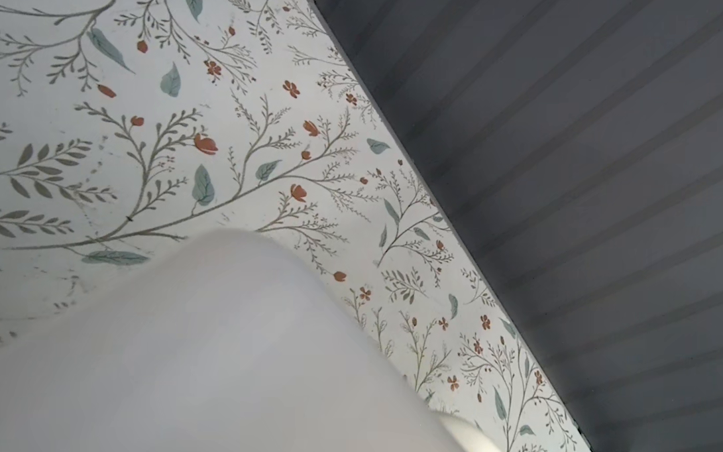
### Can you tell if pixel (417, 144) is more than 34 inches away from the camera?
No

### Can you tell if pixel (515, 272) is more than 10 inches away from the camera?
Yes

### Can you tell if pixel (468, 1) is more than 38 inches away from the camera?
No

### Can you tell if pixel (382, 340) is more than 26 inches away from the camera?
No

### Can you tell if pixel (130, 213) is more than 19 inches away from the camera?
No

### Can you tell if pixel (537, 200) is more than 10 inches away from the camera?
Yes

